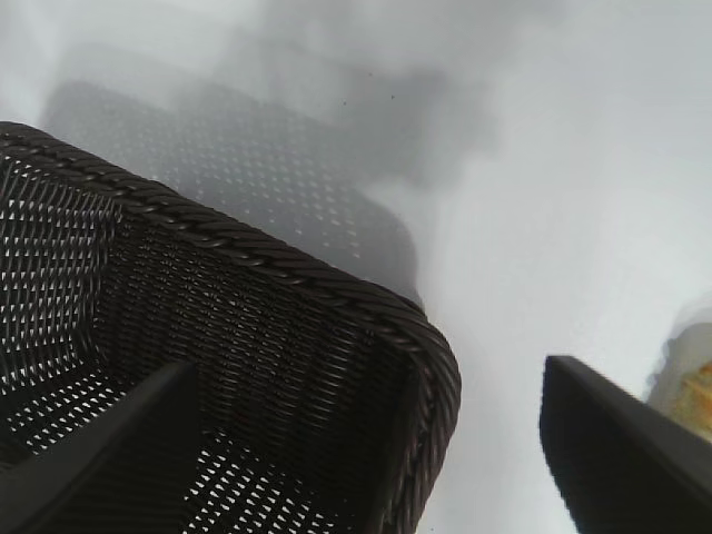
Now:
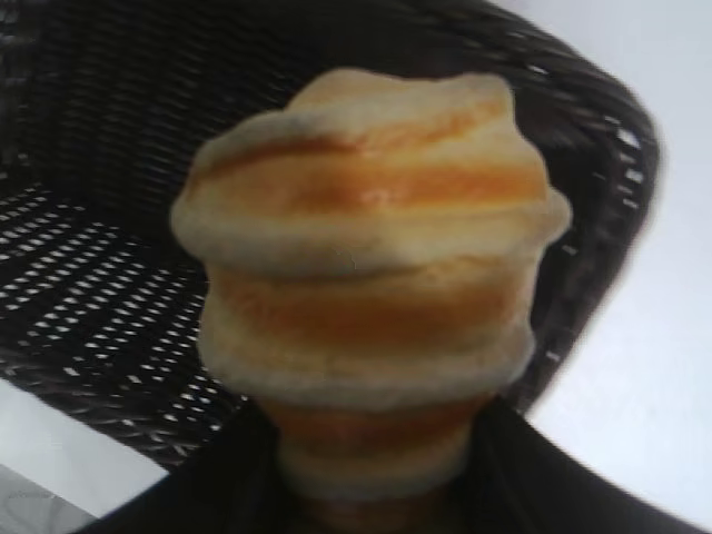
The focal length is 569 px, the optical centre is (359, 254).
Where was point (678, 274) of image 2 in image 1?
[546, 334]
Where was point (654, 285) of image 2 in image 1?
[528, 348]
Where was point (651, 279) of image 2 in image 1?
[523, 344]
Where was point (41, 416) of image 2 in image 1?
out of view
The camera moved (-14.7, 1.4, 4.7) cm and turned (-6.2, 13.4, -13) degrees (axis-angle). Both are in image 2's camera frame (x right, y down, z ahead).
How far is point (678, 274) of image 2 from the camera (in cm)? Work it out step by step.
In image 1: (546, 334)
Lens distortion: small
Corrected for the turn = (546, 334) rotated by (6.2, -13.4, 13) degrees = (392, 293)
Disparity in x = 392 - 678 = -286 px
Pixels from centre = 392 - 359 = 33 px
Depth = (focal length * move right - pixels from centre * move ahead) / disparity = (569 * (-14.7) - 33 * 4.7) / (-286) = (-8364.3 - 155.1) / (-286) = -8519.4 / (-286) = 29.8 cm
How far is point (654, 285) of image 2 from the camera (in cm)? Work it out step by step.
In image 1: (528, 348)
Lens distortion: small
Corrected for the turn = (528, 348) rotated by (6.2, -13.4, 13) degrees = (373, 303)
Disparity in x = 373 - 654 = -281 px
Pixels from centre = 373 - 359 = 14 px
Depth = (focal length * move right - pixels from centre * move ahead) / disparity = (569 * (-14.7) - 14 * 4.7) / (-281) = (-8364.3 - 65.8) / (-281) = -8430.1 / (-281) = 30.0 cm
